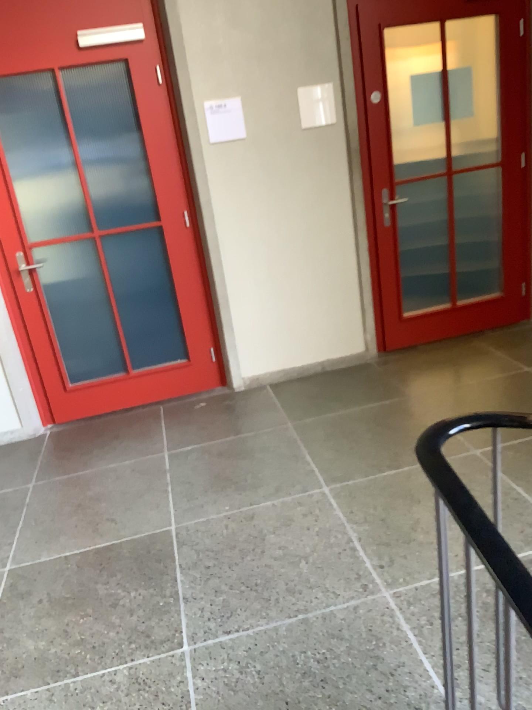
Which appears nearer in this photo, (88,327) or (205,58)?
(205,58)

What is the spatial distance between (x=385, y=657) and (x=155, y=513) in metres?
1.24

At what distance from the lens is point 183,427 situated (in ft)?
11.3

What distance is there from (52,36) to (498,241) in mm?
2953

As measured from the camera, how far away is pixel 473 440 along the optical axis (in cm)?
271

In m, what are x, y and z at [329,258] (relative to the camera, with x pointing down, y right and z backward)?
(-0.59, 0.39, -3.74)

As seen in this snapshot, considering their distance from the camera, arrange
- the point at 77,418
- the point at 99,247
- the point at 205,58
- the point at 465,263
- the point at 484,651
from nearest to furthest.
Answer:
the point at 484,651, the point at 205,58, the point at 99,247, the point at 77,418, the point at 465,263

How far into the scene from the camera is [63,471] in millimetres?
3137

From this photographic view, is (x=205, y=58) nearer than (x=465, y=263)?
Yes

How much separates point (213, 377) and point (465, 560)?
2767 millimetres

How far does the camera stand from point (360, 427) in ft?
10.3

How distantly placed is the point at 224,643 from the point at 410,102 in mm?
3166

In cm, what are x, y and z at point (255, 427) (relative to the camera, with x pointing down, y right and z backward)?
(41, -7, -331)

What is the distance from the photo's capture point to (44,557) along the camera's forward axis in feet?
8.13

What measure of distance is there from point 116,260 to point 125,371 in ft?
2.28

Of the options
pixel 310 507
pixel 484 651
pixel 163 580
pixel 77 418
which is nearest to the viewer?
pixel 484 651

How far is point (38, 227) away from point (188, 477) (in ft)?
5.47

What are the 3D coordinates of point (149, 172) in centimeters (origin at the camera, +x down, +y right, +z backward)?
(-103, -67, -342)

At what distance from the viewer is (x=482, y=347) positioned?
3988 millimetres

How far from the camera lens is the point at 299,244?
3.67 m

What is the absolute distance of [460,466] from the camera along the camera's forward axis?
102 inches

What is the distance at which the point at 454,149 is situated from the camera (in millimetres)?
3764

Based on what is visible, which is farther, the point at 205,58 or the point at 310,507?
the point at 205,58
